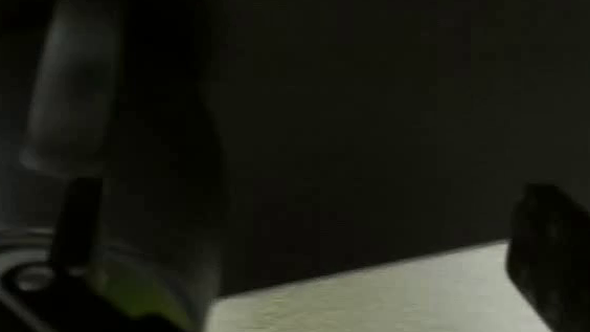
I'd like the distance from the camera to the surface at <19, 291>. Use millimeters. 107 mm
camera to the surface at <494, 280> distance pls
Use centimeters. 39.2 cm
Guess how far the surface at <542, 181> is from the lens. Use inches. 13.8 in
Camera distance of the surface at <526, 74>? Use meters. 0.308 m
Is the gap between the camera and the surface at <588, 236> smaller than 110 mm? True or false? false
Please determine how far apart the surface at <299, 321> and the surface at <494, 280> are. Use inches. 3.7 in
